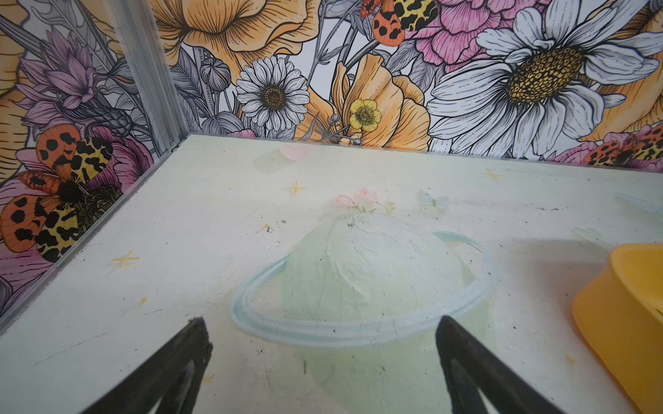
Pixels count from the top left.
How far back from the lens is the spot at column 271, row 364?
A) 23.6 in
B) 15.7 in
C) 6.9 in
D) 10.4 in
C
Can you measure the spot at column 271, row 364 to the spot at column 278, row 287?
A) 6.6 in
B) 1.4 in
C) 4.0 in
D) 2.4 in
D
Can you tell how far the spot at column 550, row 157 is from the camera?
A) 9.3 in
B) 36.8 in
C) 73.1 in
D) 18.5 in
D
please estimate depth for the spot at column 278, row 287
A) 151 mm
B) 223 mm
B
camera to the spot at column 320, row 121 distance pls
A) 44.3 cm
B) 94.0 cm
A
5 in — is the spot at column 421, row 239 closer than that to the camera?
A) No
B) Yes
A
